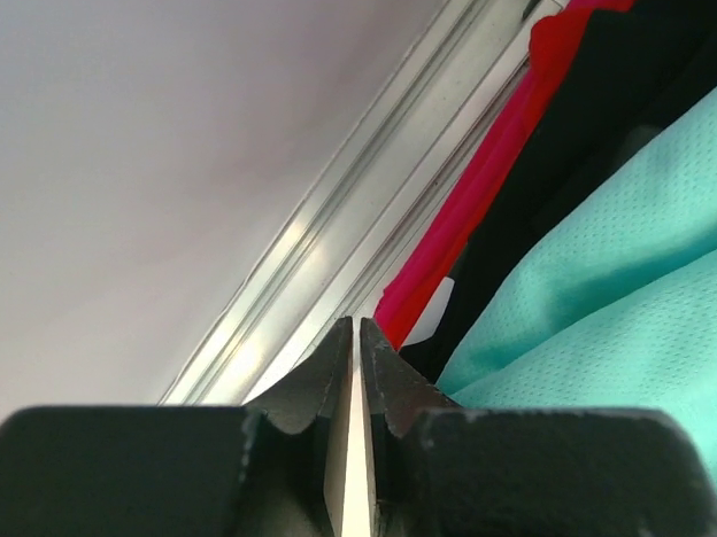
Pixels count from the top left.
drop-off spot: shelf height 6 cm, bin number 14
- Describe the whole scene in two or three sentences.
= Two dark gripper fingers reach up from the bottom of the view. A plain pale surface fills the left side, bordered by a shiny ridged strip that runs diagonally. To the right are bunched pieces of turquoise, black and red cloth.
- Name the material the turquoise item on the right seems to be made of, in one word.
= Fabric
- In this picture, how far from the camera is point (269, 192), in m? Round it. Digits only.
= 0.24
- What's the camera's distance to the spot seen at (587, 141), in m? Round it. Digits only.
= 0.12
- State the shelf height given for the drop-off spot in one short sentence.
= The shelf height is 6 cm.
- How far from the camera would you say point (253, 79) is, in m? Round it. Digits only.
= 0.23
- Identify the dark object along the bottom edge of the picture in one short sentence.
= It is the gripper, with its two dark fingers.
